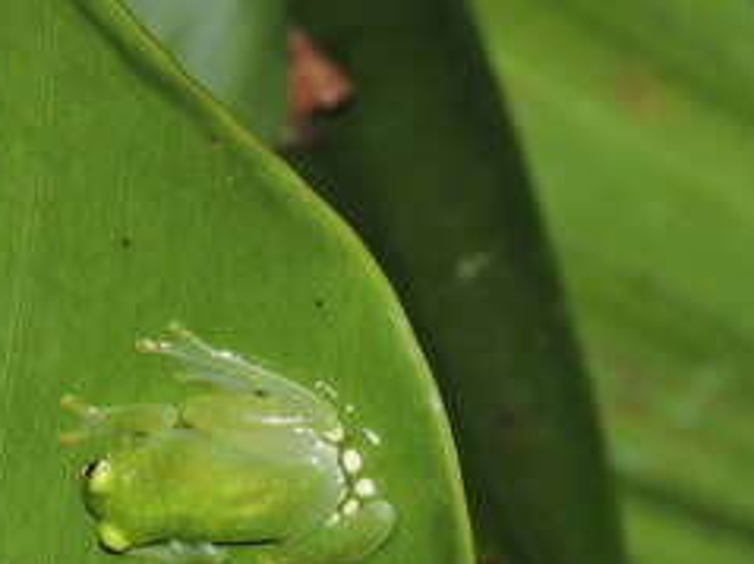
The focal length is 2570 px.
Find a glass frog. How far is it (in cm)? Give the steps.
Pixel: (228, 474)
Endpoints: (61, 436), (395, 512)
Size in the image = √((395 - 61)² + (512 - 436)²) = 343 px
True size ≈ 2.9 cm
Distance from the camera = focal length · true size / size in the image = 2570 · 2.9 / 343 = 21.7 cm
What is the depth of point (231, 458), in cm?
23.3
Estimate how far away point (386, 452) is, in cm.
19.9
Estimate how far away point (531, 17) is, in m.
0.31
